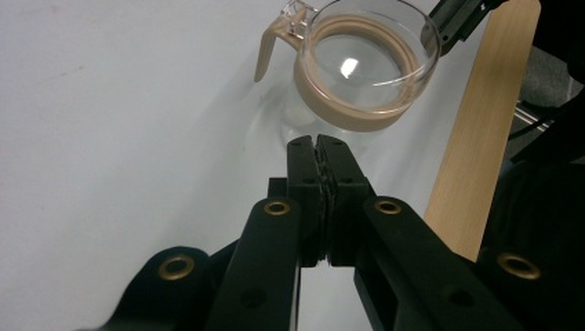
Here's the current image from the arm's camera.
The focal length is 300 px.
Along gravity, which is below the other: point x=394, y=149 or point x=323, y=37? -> Point x=394, y=149.
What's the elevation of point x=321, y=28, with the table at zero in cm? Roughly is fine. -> 9 centimeters.
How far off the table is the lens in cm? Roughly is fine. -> 23 centimeters.
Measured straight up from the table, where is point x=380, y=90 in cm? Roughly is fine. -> 10 centimeters.
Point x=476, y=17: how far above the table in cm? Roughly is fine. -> 12 centimeters.
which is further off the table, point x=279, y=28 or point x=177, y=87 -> Point x=279, y=28.
